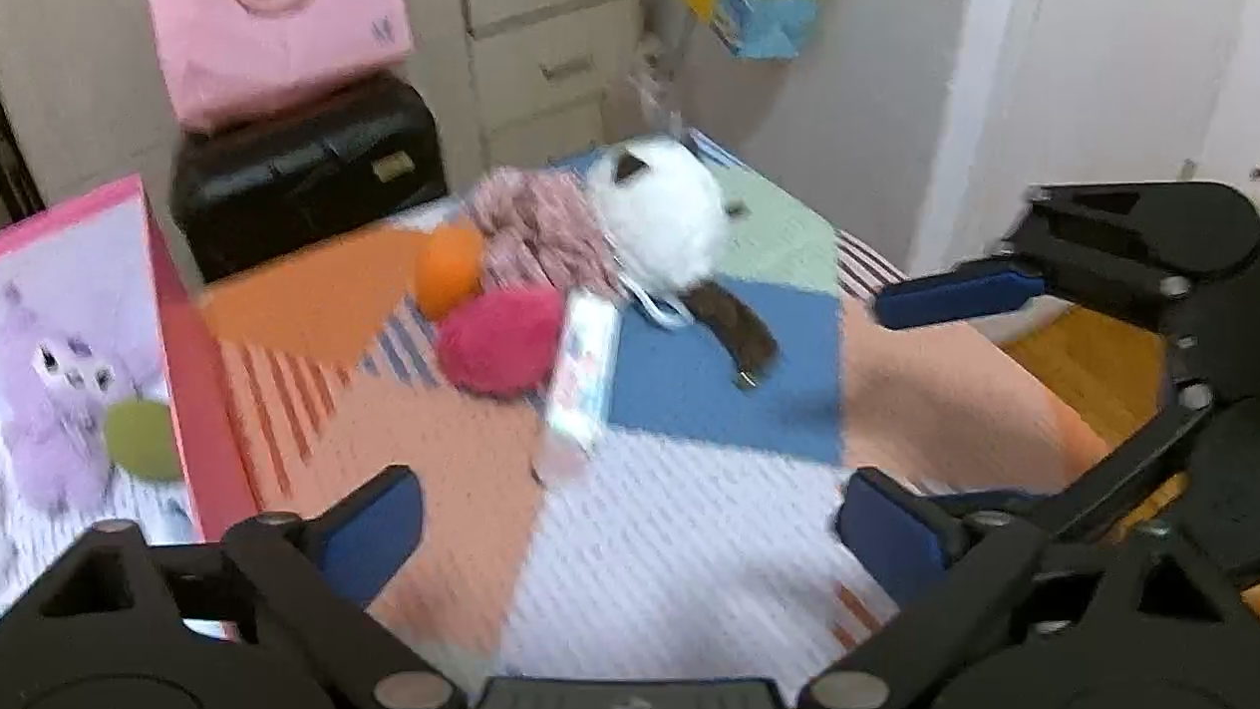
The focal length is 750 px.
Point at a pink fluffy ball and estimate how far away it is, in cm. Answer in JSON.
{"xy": [498, 341], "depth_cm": 32.8}
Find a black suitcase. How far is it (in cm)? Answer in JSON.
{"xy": [255, 192], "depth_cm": 78.4}
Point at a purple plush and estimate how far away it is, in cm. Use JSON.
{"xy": [61, 382], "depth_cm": 28.0}
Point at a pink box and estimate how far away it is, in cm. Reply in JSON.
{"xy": [72, 278], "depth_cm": 30.1}
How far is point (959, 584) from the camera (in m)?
0.079
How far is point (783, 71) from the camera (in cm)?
102.2
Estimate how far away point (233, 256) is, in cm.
80.5
